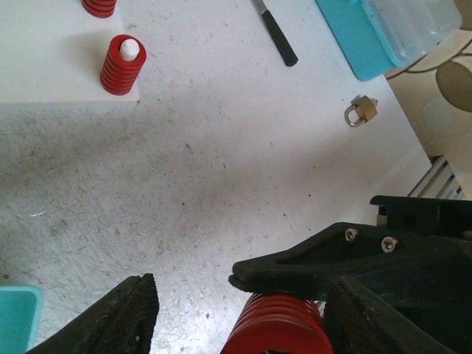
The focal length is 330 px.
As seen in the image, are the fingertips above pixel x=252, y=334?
Yes.
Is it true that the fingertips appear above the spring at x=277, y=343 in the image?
Yes.
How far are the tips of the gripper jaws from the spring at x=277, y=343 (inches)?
Looks like 0.6 inches.
